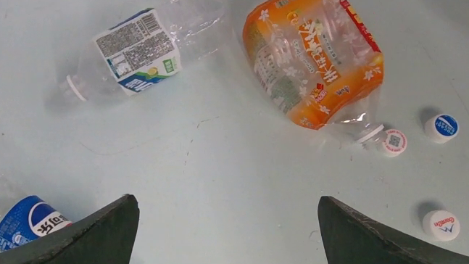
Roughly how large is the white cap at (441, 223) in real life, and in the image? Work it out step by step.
True size ≈ 3.0 cm
Opposite edges: (441, 210), (441, 240)
Apparent size = 240 - 210 = 30 px
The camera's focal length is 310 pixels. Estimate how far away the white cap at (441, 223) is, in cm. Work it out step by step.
Distance from the camera = focal length * true size / apparent size = 310 * 3.0 / 30 = 31.0 cm
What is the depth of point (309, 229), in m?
0.328
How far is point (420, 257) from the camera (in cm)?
7.6
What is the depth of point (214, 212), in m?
0.334
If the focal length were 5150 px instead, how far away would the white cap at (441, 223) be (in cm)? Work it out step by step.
Distance from the camera = focal length * true size / apparent size = 5150 * 3.0 / 30 = 515.0 cm
